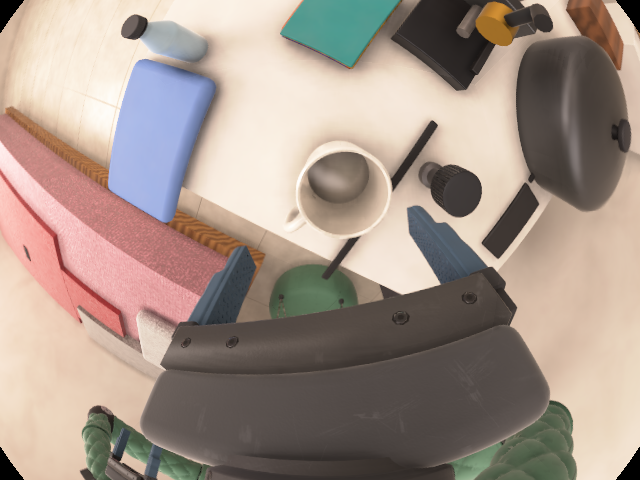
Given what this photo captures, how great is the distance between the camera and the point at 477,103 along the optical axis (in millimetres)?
224

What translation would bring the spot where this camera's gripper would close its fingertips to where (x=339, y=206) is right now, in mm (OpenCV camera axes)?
(20, -42, 137)

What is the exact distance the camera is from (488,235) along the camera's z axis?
1.050 feet

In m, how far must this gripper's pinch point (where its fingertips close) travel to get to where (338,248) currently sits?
0.190

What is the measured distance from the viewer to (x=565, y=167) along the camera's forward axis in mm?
168

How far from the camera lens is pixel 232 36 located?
0.626ft

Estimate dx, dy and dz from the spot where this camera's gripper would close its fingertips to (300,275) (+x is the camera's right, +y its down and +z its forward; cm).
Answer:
(-10.9, 19.0, 106.1)

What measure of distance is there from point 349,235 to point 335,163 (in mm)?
102

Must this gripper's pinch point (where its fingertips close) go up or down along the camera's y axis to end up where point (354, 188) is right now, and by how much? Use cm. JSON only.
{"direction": "up", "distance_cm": 6.6}

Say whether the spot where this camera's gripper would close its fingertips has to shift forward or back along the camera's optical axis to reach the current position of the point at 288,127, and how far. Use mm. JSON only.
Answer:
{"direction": "forward", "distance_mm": 103}

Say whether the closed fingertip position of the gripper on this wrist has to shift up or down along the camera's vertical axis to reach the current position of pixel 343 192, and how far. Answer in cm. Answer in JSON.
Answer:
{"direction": "up", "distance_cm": 6.1}

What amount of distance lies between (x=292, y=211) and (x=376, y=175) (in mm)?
108

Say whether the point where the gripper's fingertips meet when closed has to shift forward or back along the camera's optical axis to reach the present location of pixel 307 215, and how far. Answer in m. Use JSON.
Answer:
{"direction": "forward", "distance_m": 0.068}

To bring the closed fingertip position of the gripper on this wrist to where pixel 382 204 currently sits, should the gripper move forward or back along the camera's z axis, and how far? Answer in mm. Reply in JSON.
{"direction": "forward", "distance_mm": 68}

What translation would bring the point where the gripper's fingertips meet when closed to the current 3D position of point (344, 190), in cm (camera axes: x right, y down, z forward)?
(2.7, -6.3, 13.7)

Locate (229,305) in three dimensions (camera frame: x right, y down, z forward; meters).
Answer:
(-0.050, 0.036, 0.116)

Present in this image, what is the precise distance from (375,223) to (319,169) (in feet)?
0.350

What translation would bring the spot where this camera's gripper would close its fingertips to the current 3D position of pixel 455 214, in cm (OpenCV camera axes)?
(14.0, -2.7, 6.3)

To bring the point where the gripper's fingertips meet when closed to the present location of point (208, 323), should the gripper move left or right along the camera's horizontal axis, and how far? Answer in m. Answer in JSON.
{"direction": "left", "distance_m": 0.057}

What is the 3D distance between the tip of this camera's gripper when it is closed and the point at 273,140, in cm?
17.7
